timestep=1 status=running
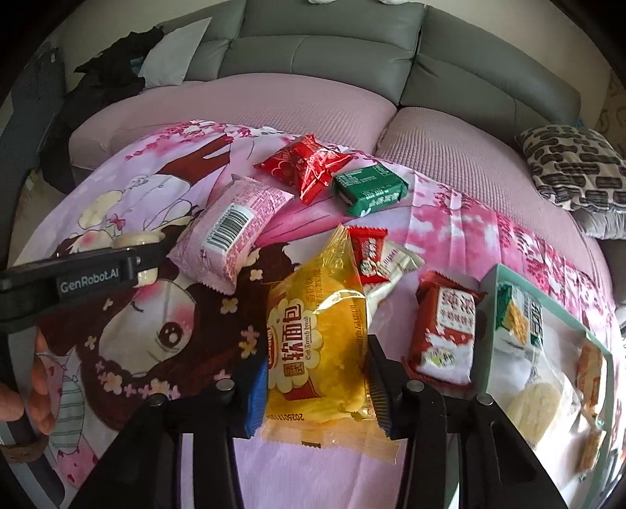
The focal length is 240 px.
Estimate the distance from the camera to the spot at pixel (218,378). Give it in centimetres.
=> 12.8 cm
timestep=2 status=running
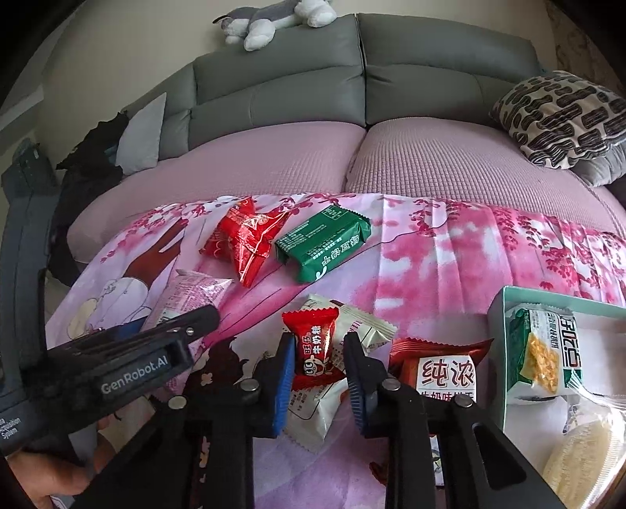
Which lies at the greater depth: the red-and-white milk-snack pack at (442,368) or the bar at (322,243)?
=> the bar
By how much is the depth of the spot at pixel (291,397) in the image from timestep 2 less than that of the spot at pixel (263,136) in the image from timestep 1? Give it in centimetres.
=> 17.0 cm
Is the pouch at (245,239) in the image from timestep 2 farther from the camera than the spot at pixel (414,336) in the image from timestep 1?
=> yes
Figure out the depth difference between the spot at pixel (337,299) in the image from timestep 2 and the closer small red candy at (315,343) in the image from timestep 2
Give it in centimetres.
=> 5.3 cm
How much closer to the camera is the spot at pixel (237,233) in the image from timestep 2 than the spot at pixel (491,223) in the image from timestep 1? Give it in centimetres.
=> 6.4 cm
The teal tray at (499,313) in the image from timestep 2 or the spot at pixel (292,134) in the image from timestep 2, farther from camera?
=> the spot at pixel (292,134) in the image from timestep 2
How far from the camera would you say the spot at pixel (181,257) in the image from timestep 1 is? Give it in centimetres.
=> 15.1 cm
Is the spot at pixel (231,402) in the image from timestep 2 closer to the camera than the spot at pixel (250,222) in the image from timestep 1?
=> yes
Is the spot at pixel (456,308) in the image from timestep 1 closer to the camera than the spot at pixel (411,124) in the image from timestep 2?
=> yes
